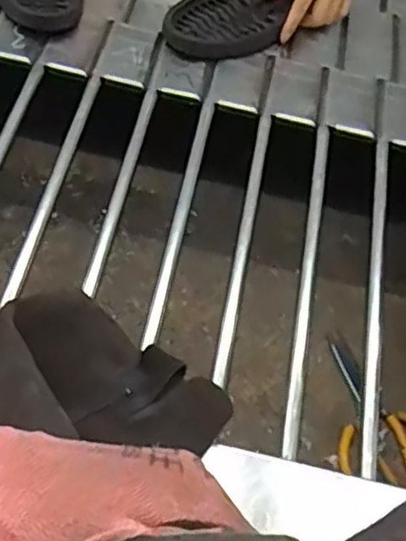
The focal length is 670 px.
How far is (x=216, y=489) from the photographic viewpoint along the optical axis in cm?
23.0

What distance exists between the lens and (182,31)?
2.570 feet

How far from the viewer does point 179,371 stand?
0.50 m

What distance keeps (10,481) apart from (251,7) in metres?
0.72

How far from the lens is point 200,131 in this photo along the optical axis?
2.355 ft

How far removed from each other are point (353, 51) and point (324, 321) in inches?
12.62

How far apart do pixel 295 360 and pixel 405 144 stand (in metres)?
0.29

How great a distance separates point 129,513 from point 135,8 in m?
0.72

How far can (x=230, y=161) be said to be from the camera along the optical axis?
90.6 cm

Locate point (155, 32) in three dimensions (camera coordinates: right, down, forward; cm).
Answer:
(-5.6, -27.5, 78.1)

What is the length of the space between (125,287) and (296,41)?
0.35 metres

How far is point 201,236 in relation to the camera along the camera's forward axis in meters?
0.88

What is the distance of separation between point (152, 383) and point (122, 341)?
0.04 meters

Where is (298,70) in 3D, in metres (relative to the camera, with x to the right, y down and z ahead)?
(0.106, -0.226, 0.780)

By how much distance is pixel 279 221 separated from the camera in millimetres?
861

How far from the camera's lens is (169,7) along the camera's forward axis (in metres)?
0.80

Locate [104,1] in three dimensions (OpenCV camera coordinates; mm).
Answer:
(-119, -323, 804)

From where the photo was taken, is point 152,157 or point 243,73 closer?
point 243,73

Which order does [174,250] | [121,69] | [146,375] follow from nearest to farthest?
[146,375] → [174,250] → [121,69]

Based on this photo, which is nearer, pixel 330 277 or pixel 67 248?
pixel 67 248

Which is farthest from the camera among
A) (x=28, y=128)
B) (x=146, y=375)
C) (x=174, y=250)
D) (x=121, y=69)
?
(x=28, y=128)

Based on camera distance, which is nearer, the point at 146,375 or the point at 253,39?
the point at 146,375

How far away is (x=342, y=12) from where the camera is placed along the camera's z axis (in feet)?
2.67
